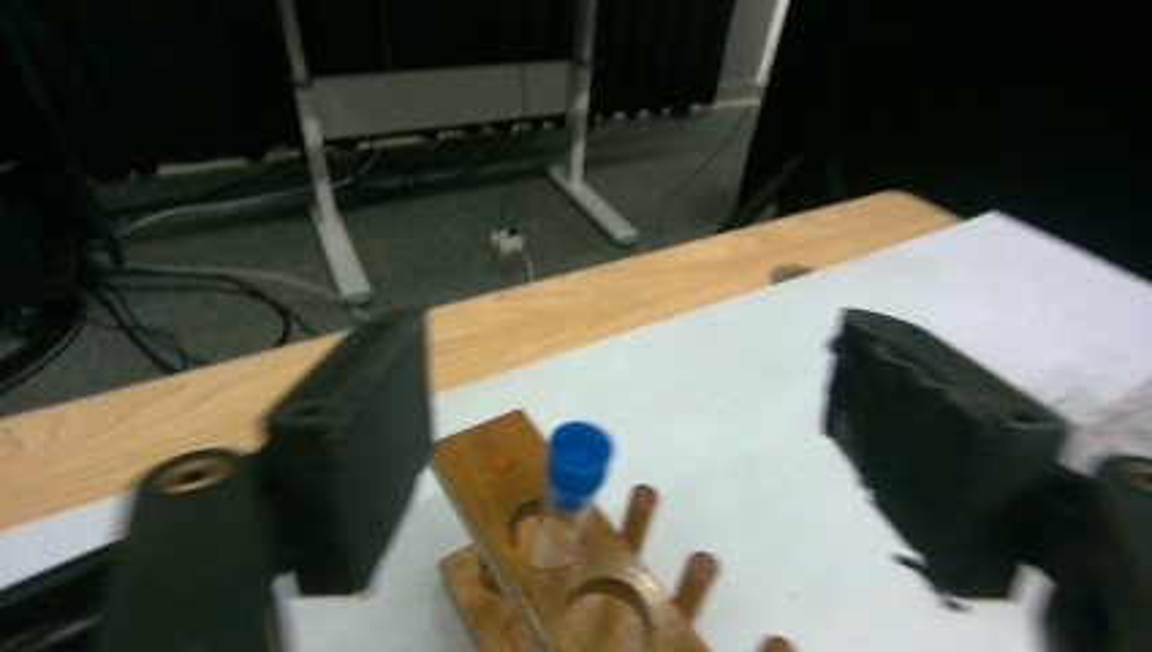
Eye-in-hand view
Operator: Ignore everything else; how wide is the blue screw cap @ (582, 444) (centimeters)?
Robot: About 1.3 centimeters
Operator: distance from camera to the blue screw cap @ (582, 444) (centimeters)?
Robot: About 14.8 centimeters
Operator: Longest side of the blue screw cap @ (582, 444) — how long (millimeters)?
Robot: About 21 millimeters
